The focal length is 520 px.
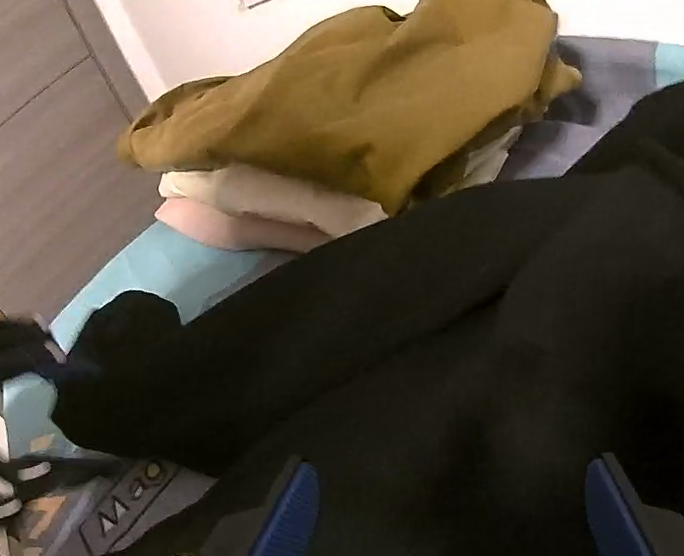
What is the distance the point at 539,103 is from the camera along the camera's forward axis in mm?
286

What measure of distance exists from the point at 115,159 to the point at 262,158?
1.198m

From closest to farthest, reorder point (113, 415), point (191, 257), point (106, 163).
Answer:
point (113, 415)
point (191, 257)
point (106, 163)

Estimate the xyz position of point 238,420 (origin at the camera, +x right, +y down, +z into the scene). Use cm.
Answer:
(-4.7, 6.1, 22.4)

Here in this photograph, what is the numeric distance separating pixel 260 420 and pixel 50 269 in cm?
129.8

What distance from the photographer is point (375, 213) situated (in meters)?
0.264

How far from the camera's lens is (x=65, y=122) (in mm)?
1197

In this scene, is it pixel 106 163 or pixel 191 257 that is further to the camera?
pixel 106 163

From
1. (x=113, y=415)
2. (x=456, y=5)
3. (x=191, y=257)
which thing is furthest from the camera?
(x=191, y=257)

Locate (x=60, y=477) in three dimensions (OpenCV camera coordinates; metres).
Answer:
(-0.158, 0.100, 0.241)

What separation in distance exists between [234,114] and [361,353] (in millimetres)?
166

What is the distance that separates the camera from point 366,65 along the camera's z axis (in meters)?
0.274

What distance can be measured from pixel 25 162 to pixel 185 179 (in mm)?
1100

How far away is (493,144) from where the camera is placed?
28.0 centimetres

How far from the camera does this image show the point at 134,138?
48.8 cm

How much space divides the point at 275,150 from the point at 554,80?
0.174m

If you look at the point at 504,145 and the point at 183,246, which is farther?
the point at 183,246

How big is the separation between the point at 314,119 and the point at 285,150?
0.072 ft

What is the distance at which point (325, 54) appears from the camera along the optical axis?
0.282 meters

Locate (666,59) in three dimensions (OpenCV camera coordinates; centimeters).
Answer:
(19.8, -14.8, 27.0)

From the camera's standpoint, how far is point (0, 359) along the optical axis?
26.6 cm

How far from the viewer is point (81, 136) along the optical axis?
1.230 meters

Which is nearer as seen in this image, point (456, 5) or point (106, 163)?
point (456, 5)
